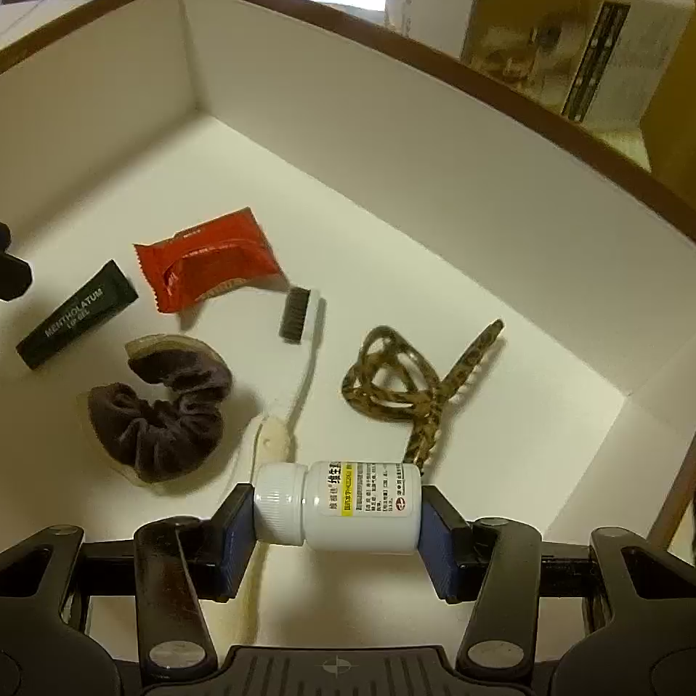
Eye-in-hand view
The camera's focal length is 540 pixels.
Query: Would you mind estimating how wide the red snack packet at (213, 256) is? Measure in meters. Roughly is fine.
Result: I'd put it at 0.04 meters.
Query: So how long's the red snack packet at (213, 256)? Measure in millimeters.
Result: Around 63 millimeters long.
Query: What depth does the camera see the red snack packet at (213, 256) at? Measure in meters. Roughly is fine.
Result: Close to 0.26 meters.
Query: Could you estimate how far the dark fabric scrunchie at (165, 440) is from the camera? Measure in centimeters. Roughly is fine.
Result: Approximately 21 centimeters.
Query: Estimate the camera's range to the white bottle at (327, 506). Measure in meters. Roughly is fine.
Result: Close to 0.13 meters.
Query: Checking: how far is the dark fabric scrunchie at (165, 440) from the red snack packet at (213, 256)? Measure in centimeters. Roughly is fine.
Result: Best guess: 10 centimeters.
